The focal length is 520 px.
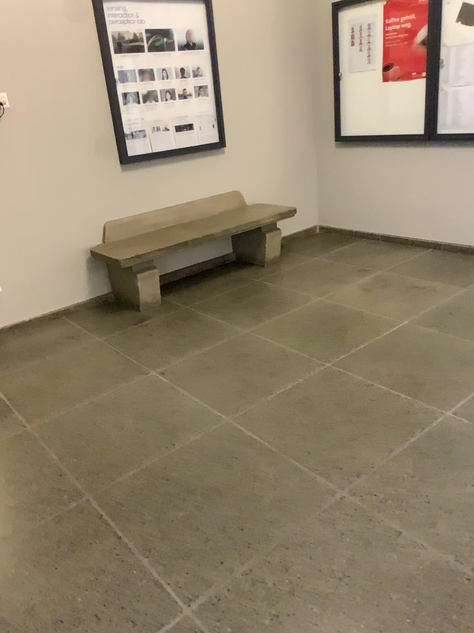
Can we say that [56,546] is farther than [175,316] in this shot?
No

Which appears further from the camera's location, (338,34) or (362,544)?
(338,34)

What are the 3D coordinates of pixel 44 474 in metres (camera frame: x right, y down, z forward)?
(-0.79, 0.68, 2.15)

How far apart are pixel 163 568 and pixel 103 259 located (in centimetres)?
259

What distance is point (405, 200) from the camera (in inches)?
178

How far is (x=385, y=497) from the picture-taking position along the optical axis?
1.85m

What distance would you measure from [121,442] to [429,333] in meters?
1.78

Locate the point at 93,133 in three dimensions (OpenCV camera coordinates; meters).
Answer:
(-1.01, -1.25, 3.72)

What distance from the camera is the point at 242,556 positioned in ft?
5.47

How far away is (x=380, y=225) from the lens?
479 centimetres

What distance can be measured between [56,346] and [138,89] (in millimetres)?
1954

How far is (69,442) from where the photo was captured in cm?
235

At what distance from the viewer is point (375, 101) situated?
14.5 feet

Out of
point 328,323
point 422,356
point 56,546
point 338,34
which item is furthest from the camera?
point 338,34

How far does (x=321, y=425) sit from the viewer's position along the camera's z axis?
90.0 inches

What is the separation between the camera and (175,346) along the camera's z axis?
3184 millimetres

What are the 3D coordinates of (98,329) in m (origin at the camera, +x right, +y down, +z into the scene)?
(-0.93, 0.13, 3.56)

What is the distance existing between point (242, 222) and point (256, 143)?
0.95 m

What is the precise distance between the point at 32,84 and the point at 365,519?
3213 millimetres

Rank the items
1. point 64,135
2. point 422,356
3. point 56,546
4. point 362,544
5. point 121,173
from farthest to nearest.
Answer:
point 121,173
point 64,135
point 422,356
point 56,546
point 362,544

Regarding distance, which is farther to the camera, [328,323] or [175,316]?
[175,316]

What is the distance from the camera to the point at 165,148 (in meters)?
4.09

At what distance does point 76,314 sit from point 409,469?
106 inches
